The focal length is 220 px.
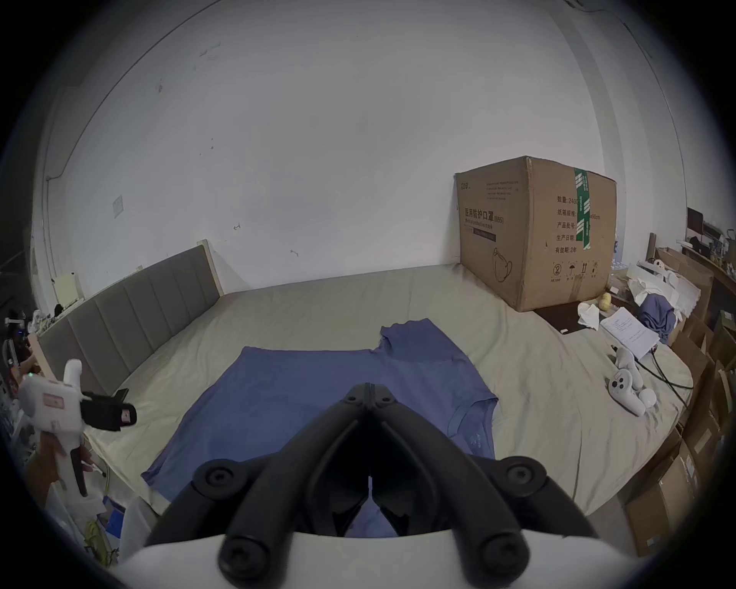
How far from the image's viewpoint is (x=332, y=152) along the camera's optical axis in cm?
95.7

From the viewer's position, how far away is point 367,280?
107.4cm

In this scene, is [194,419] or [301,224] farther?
[301,224]

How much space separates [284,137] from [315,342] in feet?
3.48

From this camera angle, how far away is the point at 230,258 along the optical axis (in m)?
1.18

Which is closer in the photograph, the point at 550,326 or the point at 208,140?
the point at 550,326

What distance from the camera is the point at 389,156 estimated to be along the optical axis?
966mm

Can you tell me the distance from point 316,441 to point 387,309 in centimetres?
70.2

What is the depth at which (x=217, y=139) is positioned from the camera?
34.42 inches

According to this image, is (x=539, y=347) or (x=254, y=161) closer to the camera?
(x=539, y=347)

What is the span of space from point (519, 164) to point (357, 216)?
0.81 metres

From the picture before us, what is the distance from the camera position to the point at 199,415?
366mm

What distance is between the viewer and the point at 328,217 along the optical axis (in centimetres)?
109.7

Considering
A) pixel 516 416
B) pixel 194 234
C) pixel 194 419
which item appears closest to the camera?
pixel 516 416

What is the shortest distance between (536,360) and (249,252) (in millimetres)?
1409

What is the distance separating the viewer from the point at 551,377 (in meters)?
0.35

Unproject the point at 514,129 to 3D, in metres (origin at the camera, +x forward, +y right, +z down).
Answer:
(0.830, 0.851, -0.962)

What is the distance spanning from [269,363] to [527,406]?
62.6 centimetres

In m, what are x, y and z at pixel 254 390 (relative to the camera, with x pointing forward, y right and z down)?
(0.454, -0.275, 0.232)

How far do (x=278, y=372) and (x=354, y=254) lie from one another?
0.81 meters

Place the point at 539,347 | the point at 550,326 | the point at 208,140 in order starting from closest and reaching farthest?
the point at 539,347, the point at 550,326, the point at 208,140

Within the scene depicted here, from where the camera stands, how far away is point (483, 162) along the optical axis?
3.106ft

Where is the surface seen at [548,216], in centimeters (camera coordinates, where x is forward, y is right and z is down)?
(48.1, 54.4, -23.8)
